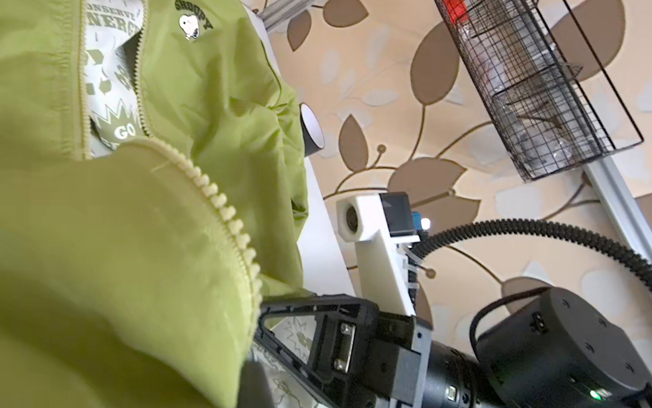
- camera range to the spot at (287, 371): 11.2 inches
- depth at the spot at (320, 396): 10.9 inches
- camera proximity the spot at (194, 15) vs the spot at (386, 74): the spot at (194, 15)
- the spot at (620, 101) compared to the spot at (411, 31), nearer: the spot at (620, 101)
- real distance the spot at (460, 104) to the spot at (320, 396): 24.2 inches
- the spot at (411, 31) ↔ the spot at (287, 371) distance: 26.9 inches
